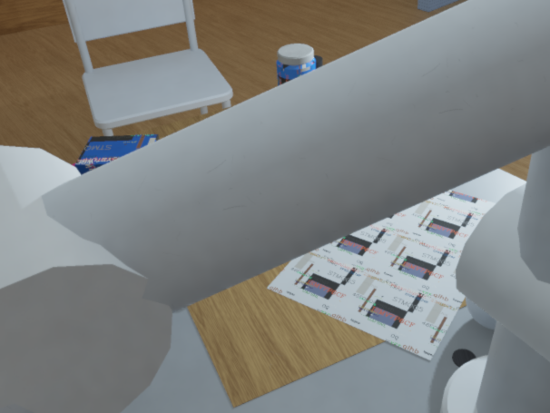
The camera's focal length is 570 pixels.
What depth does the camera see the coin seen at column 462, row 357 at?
about 0.604 m

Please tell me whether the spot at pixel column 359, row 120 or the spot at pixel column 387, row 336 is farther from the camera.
the spot at pixel column 387, row 336

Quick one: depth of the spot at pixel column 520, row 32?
about 0.247 m

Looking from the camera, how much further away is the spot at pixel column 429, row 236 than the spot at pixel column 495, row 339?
about 0.302 m

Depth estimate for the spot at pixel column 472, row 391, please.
about 0.534 m

